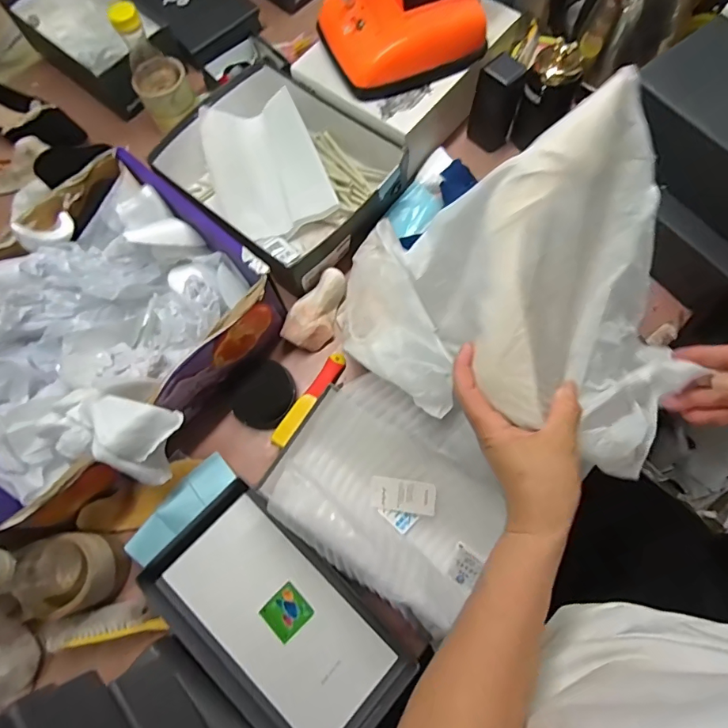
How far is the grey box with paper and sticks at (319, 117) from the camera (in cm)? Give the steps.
Opposite edges: (211, 96), (364, 238)
Physical size across the view ~ 32.4 cm
Size in pixels = sqrt((364 - 211)**2 + (238 - 96)**2) = 209 px
Focal length ~ 460 px
Depth = focal length * physical size / size in pixels = 460 * 32.4 / 209 = 71.3 cm
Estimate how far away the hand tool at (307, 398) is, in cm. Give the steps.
Opposite edges: (343, 354), (275, 446)
Physical size across the view ~ 15.8 cm
Size in pixels = sqrt((343 - 275)**2 + (446 - 354)**2) = 114 px
Depth = focal length * physical size / size in pixels = 460 * 15.8 / 114 = 63.8 cm
